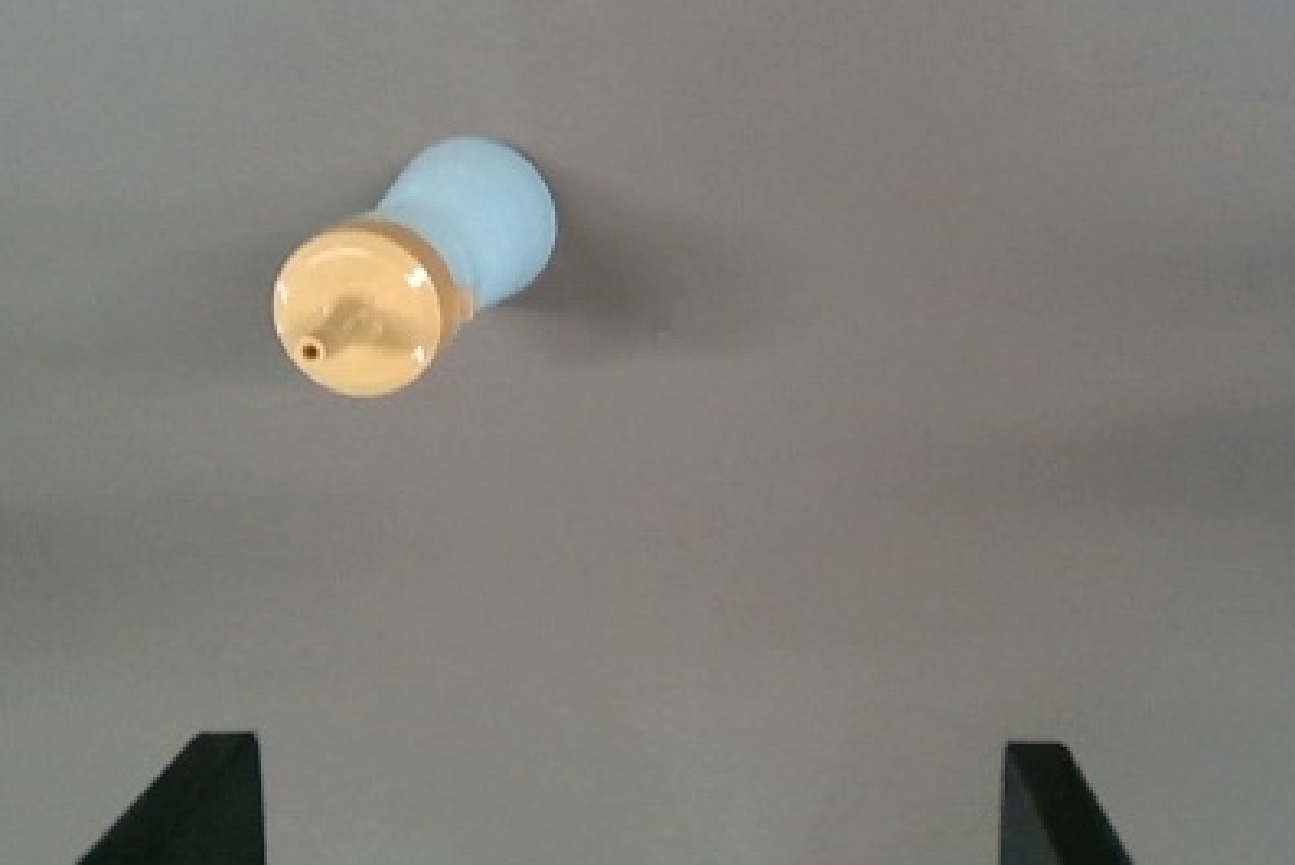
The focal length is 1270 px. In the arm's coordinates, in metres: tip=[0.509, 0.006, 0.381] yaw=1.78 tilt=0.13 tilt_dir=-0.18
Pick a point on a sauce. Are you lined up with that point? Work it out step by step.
Sauce: at (412, 266)
Going straight down, the gripper lands at: (734, 240)
Error right in the image ≈ -0.092 m
Error up in the image ≈ 0.021 m (as if seen from straight overhead; perspective puts the point's pixel below the landing spot)
Image right, in the arm's axes = (cos(yaw), sin(yaw)) = (cos(1.78), sin(1.78)) = (-0.208, 0.978)
Image up, in the arm's axes = (-sin(yaw), cos(yaw)) = (-0.978, -0.208)
Move = error right × image right + error up × image up = -0.092 × (-0.208, 0.978) + 0.021 × (-0.978, -0.208) = (-0.001, -0.094) m
Target = tip + move = (0.509, 0.006) + (-0.001, -0.094) = (0.508, -0.088) m
Length of the move = √((-0.001)² + (-0.094)²) = 0.094 m
Lined up (within 0.02 m)? 0.094 ≥ 0.02, so no
